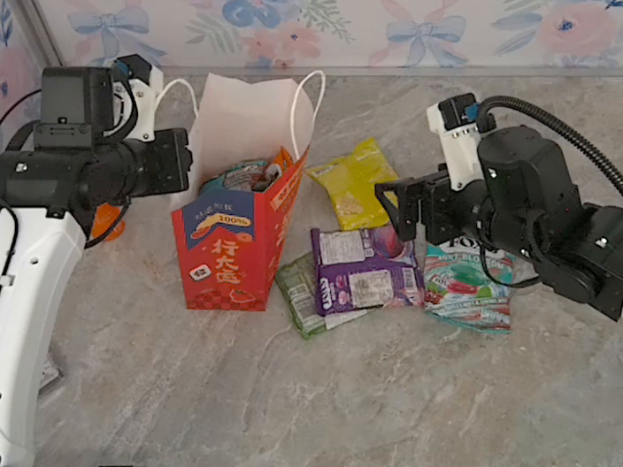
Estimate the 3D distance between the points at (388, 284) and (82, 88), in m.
0.53
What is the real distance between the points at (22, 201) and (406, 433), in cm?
56.9
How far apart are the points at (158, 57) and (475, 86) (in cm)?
59.6
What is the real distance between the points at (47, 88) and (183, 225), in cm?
23.6
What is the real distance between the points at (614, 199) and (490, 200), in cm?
56.2
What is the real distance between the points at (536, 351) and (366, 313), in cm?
23.7
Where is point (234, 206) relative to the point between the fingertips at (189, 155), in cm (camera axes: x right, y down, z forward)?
5.5, 5.9, -1.4
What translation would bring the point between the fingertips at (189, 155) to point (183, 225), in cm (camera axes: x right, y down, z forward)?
0.2, 7.8, -4.0
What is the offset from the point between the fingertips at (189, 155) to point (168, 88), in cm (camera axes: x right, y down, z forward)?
-0.9, -7.3, -6.4
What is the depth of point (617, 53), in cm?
124.6
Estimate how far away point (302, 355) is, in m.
0.90
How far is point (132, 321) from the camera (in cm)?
92.6
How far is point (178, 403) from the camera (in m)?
0.86
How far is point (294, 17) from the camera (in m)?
1.18
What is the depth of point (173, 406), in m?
0.85
